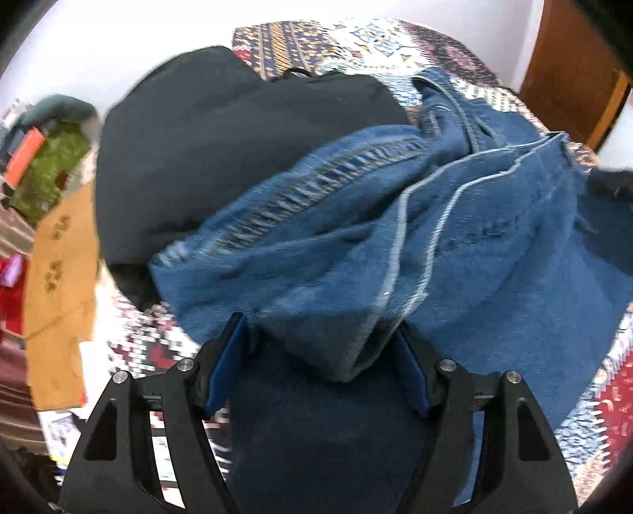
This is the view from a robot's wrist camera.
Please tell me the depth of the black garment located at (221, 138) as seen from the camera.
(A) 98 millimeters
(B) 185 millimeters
A
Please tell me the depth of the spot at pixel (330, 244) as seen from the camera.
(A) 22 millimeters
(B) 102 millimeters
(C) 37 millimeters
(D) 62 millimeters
B
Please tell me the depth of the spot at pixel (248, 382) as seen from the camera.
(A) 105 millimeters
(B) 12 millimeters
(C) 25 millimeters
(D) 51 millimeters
A
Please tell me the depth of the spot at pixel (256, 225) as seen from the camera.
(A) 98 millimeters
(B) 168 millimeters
A
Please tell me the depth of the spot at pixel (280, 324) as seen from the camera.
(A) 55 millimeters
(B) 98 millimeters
B
